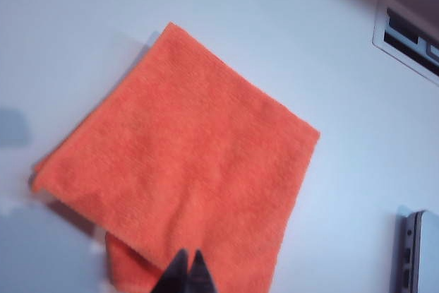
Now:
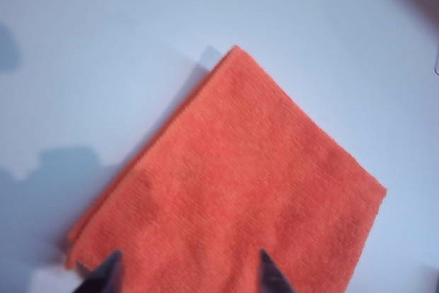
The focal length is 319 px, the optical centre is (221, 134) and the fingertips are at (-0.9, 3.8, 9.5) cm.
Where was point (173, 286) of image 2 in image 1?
[127, 211]
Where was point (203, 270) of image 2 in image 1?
[153, 199]
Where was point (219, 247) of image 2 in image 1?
[168, 181]
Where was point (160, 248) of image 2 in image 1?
[115, 181]
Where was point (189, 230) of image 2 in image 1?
[140, 168]
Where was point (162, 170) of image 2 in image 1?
[114, 121]
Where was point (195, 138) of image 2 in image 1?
[142, 97]
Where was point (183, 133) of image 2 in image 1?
[131, 94]
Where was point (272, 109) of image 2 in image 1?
[208, 71]
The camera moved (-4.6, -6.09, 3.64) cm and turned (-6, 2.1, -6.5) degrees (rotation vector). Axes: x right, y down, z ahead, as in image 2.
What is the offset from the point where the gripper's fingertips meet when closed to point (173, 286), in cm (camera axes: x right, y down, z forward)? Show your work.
Same point in image 1: (127, 211)
Lens distortion: small
With the camera's turn undone = (127, 211) rotated by (6, -2.1, 6.5) degrees = (110, 166)
Parallax in y = 166 − 286 = -120 px
Pixels from centre = 166 − 134 = 32 px
Depth = (focal length × move down − pixels from centre × move ahead) / parallax = (319 × (-6.09) − 32 × 3.64) / (-120) = (-1942.71 − 116.48) / (-120) = -2059.19 / (-120) = 17.2 cm
Right of the camera = (x − centre x) × depth / focal length = (173 − 221) × 17.2 / 319 = -2.6 cm
Down from the camera = (y − centre y) × depth / focal length = (286 − 134) × 17.2 / 319 = 8.2 cm
From the fingertips = (right, down, depth) − fingertips = (-2.6, 8.2, 17.2) − (-0.9, 3.8, 9.5) = (-1.7, 4.4, 7.7) cm
If I closed now, would that point be between the fingertips? no
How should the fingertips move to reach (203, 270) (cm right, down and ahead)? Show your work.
Same point in image 1: (153, 199)
Lens distortion: small
With the camera's turn undone = (153, 199) rotated by (6, -2.1, 6.5) degrees = (137, 157)
Parallax in y = 157 − 270 = -113 px
Pixels from centre = 157 − 134 = 23 px
Depth = (focal length × move down − pixels from centre × move ahead) / parallax = (319 × (-6.09) − 23 × 3.64) / (-113) = (-1942.71 − 83.72) / (-113) = -2026.43 / (-113) = 17.9 cm
Right of the camera = (x − centre x) × depth / focal length = (203 − 221) × 17.9 / 319 = -1.0 cm
Down from the camera = (y − centre y) × depth / focal length = (270 − 134) × 17.9 / 319 = 7.6 cm
From the fingertips = (right, down, depth) − fingertips = (-1.0, 7.6, 17.9) − (-0.9, 3.8, 9.5) = (-0.1, 3.8, 8.4) cm
If I closed now, would that point be between the fingertips? no
